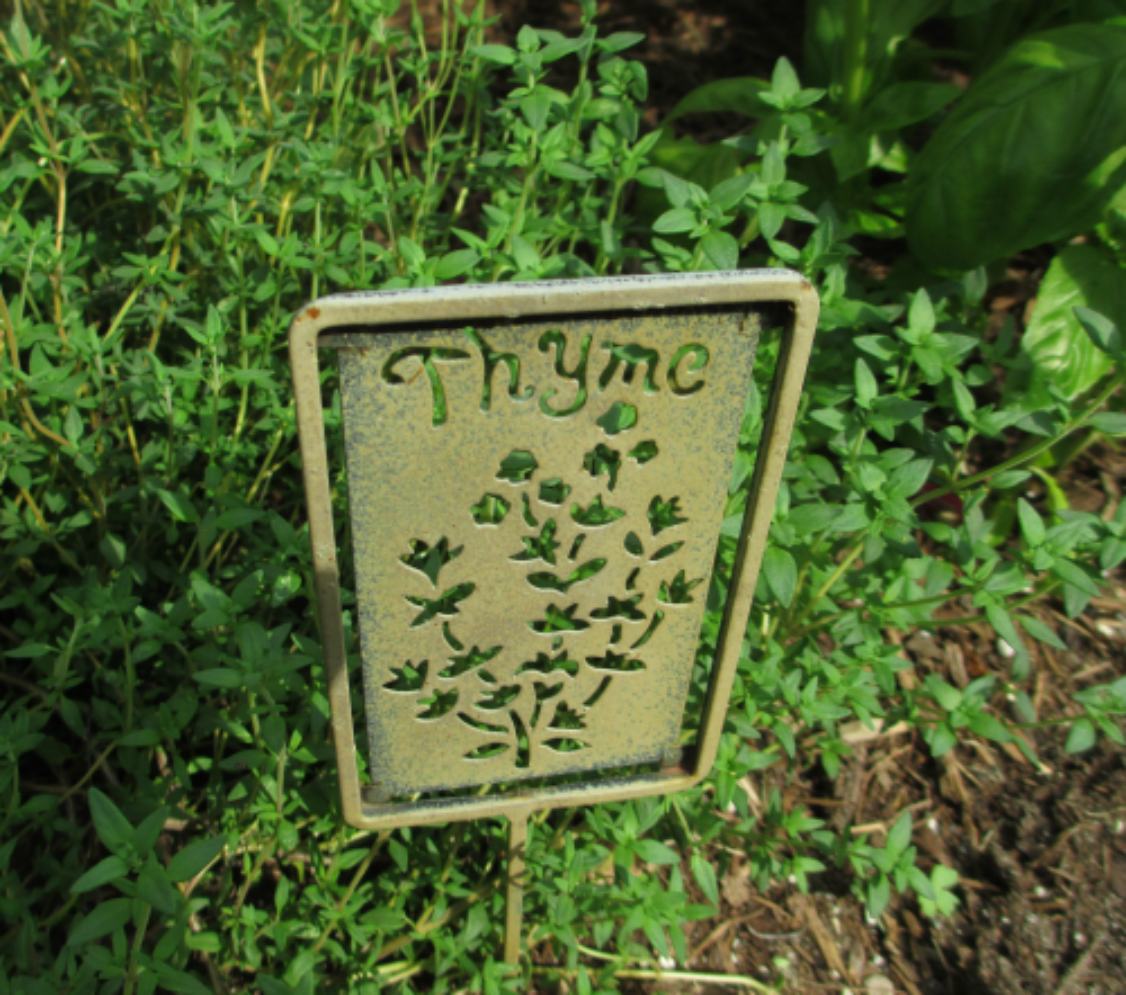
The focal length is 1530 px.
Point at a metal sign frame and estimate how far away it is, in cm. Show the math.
Position in the image: (546, 305)
Opposite edges: (424, 818), (633, 278)
Span in pixels = sqrt((633 - 424)**2 + (818 - 278)**2) = 579 px
Real span ~ 9.4 cm
Depth = focal length * real span / span in pixels = 1530 * 9.4 / 579 = 24.8 cm
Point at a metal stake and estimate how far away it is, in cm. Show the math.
Position in the image: (514, 885)
Opposite edges: (512, 962), (519, 809)
Span in pixels = sqrt((519 - 512)**2 + (962 - 809)**2) = 153 px
Real span ~ 3.3 cm
Depth = focal length * real span / span in pixels = 1530 * 3.3 / 153 = 33.0 cm
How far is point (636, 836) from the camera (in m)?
0.332
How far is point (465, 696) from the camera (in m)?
0.287
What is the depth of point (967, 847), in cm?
40.8
